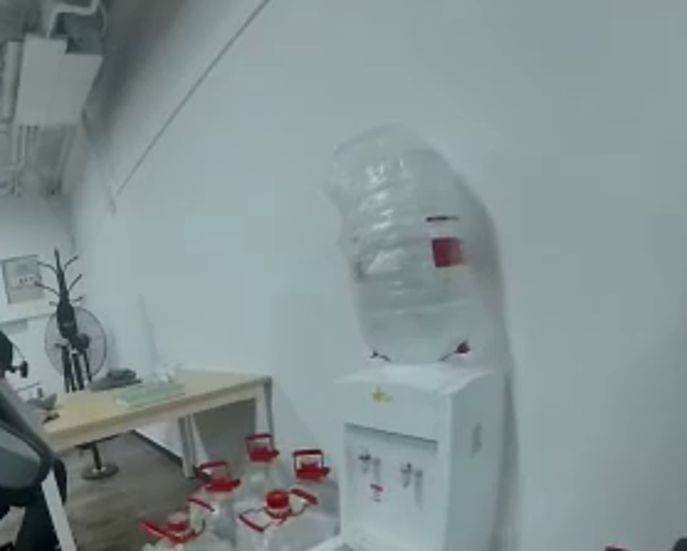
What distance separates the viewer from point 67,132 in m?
3.053

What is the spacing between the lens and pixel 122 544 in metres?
1.201

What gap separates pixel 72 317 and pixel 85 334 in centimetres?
17.0

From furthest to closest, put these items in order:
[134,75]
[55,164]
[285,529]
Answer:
[55,164] → [134,75] → [285,529]

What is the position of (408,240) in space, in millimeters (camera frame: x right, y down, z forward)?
(131, -70, 826)

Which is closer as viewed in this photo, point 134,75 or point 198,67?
point 198,67

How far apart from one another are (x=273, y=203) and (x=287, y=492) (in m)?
1.021

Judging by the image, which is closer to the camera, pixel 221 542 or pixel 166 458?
pixel 221 542

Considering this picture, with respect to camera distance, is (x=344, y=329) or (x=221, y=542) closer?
(x=221, y=542)

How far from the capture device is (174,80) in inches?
73.13

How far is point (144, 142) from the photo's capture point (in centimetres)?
214.0

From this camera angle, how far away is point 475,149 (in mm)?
975

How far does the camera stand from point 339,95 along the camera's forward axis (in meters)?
1.226

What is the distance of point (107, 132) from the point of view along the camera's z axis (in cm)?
254.5

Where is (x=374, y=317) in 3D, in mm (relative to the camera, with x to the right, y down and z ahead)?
(71, 93, 900)

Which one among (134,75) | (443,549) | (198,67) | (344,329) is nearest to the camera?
(443,549)

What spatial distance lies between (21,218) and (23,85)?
2024 mm

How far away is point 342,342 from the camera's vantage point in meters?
1.256

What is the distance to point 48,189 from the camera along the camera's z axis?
358.2cm

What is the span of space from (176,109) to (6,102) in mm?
1828

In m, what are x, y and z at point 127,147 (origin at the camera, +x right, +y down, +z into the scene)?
(-1.350, -0.965, 2.315)

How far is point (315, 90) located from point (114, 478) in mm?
2448

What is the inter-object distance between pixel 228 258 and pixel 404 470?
3.906 feet
